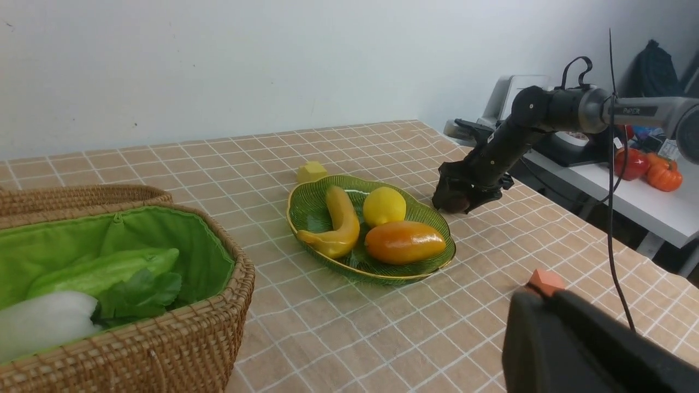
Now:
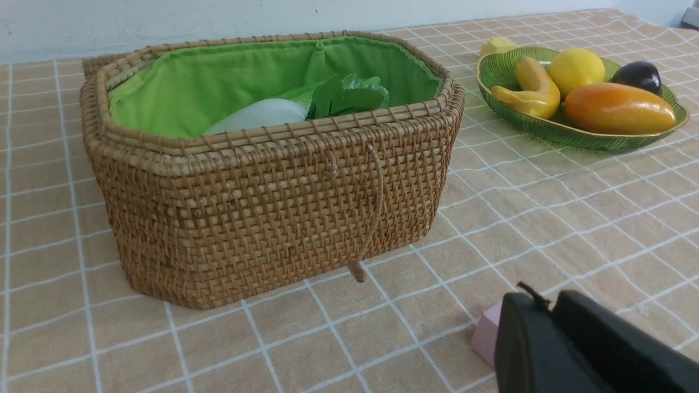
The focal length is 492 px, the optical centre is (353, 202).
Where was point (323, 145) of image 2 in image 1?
[102, 361]
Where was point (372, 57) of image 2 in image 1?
[174, 223]
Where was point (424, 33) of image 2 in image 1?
[248, 146]
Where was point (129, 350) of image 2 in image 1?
out of view
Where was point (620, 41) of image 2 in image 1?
[418, 160]
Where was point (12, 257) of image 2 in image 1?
out of view
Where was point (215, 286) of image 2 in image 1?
out of view
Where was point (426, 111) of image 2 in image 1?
[211, 307]
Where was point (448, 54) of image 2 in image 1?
[268, 172]
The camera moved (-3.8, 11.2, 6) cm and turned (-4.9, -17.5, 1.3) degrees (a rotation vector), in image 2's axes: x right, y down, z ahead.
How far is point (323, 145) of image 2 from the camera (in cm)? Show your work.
Same point in image 1: (102, 361)
Lens distortion: small
Without the rotation = (102, 361) rotated by (4.9, 17.5, -1.3) degrees = (276, 306)
Shift in y = 306 − 145 = 161 px
Pixels from centre = 306 − 202 = 104 px
Depth = (focal length × move down − pixels from centre × move ahead) / shift = (492 × 11.2 − 104 × 6) / 161 = (5510.4 − 624) / 161 = 4886.4 / 161 = 30.4 cm
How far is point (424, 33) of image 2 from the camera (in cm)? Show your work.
Same point in image 1: (248, 146)
Lens distortion: small
Without the rotation = (248, 146) rotated by (4.9, 17.5, -1.3) degrees = (398, 105)
Shift in y = 105 − 33 = 72 px
Pixels from centre = 105 − 202 = -97 px
Depth = (focal length × move down − pixels from centre × move ahead) / shift = (492 × 11.2 − (-97) × 6) / 72 = (5510.4 − (-582)) / 72 = 6092.4 / 72 = 84.6 cm
